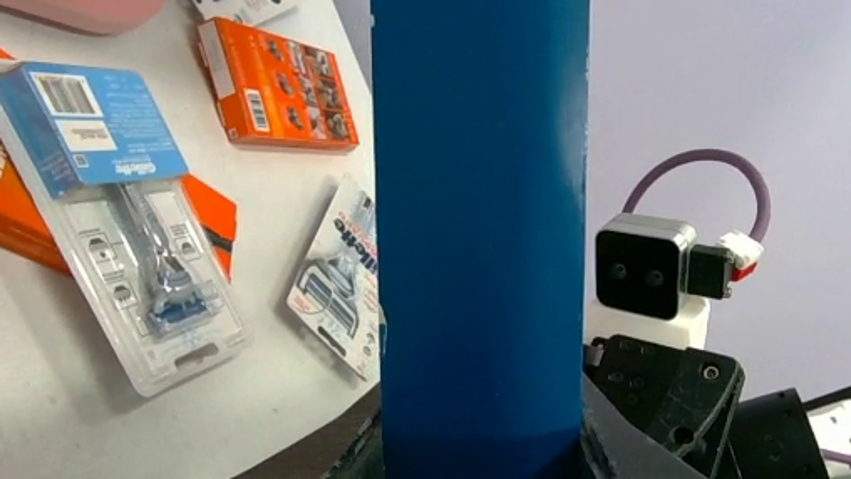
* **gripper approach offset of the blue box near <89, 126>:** 22.0cm.
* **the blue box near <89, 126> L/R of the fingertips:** Left.
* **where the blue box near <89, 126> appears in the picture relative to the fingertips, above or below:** Above.
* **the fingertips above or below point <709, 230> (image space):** Below.
